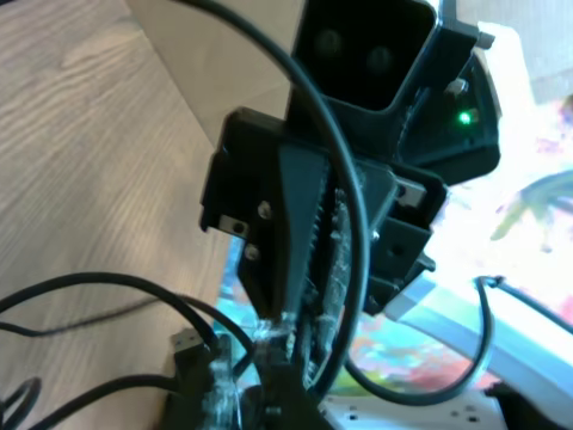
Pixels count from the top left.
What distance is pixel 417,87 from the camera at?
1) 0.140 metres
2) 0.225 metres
1) 0.140 metres
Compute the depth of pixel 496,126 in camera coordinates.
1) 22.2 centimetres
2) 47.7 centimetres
1) 22.2 centimetres
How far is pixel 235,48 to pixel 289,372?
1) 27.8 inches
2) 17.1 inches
1) 27.8 inches
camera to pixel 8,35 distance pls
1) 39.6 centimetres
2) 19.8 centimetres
1) 39.6 centimetres
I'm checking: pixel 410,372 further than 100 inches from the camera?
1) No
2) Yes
1) No
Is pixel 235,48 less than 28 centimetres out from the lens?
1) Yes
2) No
2) No
